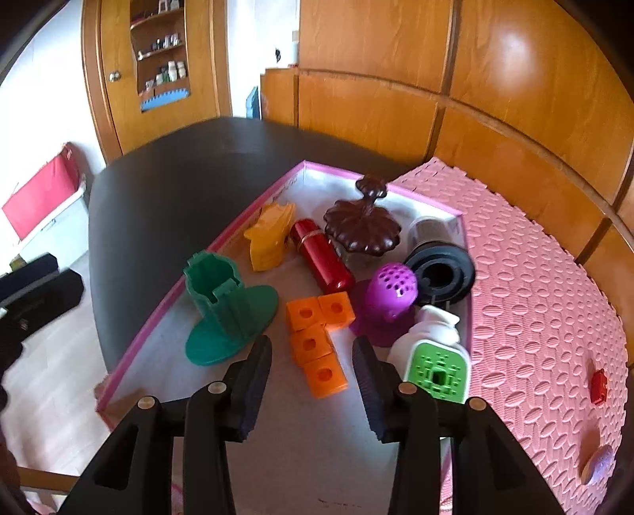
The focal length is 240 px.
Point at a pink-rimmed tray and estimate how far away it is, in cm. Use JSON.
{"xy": [222, 246], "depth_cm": 17.4}
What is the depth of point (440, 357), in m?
0.107
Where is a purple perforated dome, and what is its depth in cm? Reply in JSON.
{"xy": [390, 299], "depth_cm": 14.0}
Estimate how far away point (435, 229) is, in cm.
17.1
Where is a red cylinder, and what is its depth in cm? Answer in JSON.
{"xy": [323, 258], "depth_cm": 17.0}
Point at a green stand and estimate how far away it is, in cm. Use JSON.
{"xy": [226, 309], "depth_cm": 11.6}
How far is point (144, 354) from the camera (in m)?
0.127
